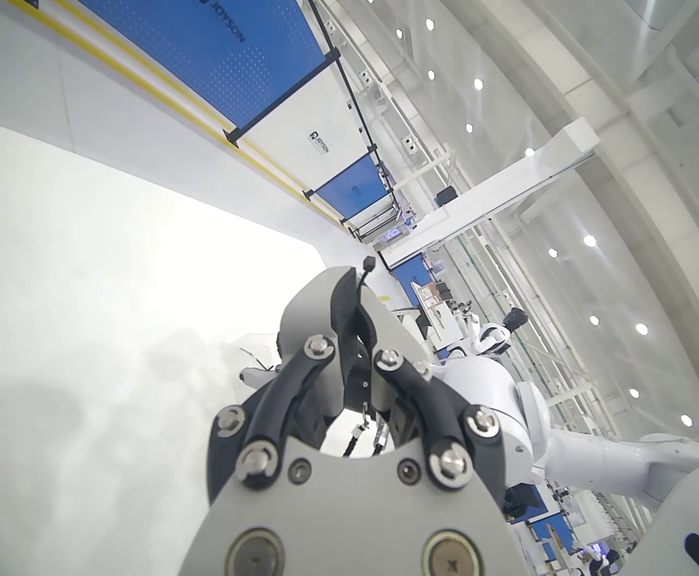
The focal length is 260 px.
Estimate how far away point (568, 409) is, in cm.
481.3
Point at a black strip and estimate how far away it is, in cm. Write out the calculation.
Position in the image: (333, 57)
Opposite edges: (228, 139), (339, 54)
Apparent span = sqrt((339 - 228)^2 + (139 - 54)^2) = 140 px
Real span ≈ 116.4 cm
Depth = focal length * real span / apparent span = 260 * 116.4 / 140 = 216.2 cm
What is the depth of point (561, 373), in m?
5.000
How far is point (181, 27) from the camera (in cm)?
131.4
